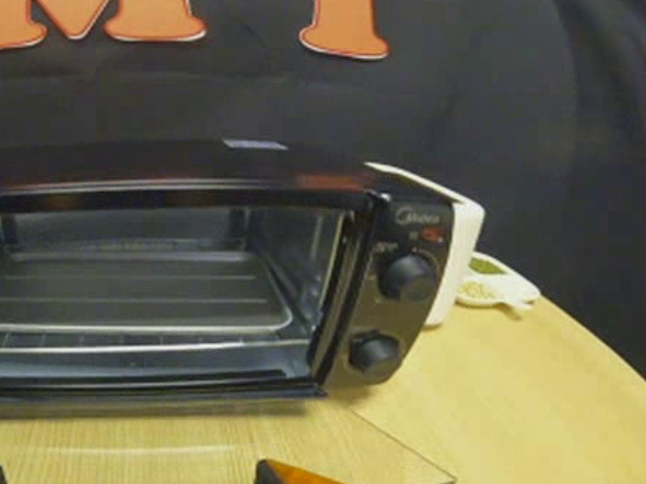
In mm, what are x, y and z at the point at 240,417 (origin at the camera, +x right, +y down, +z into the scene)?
(-56, 152, 336)

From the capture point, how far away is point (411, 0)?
2.557ft

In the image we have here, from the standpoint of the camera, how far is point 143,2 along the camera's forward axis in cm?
64.6

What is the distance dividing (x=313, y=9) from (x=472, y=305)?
1.920ft

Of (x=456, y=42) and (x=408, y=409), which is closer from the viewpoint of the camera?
(x=408, y=409)

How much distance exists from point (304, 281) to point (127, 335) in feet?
0.441

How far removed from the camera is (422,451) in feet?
1.111

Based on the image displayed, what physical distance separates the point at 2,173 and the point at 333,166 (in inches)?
9.02

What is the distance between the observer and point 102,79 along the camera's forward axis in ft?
2.226

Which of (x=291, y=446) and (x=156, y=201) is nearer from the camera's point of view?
(x=156, y=201)

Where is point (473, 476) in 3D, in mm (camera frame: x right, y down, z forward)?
(138, 193, 320)

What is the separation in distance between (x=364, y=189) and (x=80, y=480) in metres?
0.274

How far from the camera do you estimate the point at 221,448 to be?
0.981ft

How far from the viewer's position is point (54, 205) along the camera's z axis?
8.32 inches

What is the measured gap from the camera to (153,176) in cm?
24.7

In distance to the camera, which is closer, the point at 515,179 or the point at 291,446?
the point at 291,446

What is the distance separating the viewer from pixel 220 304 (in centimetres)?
35.7
